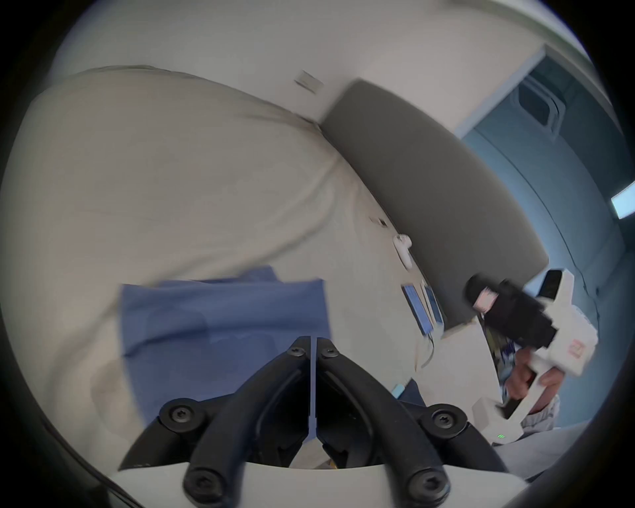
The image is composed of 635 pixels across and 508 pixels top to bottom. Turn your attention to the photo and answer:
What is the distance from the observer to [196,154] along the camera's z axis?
0.984 ft

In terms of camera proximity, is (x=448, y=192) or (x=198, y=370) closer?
(x=198, y=370)

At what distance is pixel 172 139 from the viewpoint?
0.277 metres

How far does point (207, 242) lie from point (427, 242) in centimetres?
76.3

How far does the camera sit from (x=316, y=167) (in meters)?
0.635

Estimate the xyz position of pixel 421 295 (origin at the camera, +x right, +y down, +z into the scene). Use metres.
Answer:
(0.351, 0.138, 0.569)

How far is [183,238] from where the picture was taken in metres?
0.209

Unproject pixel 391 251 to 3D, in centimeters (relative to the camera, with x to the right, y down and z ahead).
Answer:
(25.4, -1.1, 61.7)

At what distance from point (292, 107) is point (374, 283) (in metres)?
1.274

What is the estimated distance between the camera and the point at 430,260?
69.0 centimetres

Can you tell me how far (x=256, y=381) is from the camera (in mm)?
63

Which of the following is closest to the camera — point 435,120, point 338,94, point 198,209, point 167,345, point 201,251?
point 167,345

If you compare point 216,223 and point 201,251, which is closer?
point 201,251

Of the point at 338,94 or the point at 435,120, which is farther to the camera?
the point at 338,94

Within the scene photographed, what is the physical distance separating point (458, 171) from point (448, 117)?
1.121 ft

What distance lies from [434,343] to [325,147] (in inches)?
39.60

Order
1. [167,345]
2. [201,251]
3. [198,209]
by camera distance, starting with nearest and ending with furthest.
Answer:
1. [167,345]
2. [201,251]
3. [198,209]

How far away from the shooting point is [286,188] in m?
0.430

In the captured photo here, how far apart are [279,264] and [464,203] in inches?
28.61

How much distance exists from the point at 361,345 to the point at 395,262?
0.363 m

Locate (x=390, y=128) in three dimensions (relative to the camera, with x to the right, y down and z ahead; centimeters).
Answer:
(36.6, -64.1, 76.5)

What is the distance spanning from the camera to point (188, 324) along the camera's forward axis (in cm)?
15.3

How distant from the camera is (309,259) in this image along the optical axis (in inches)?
13.37
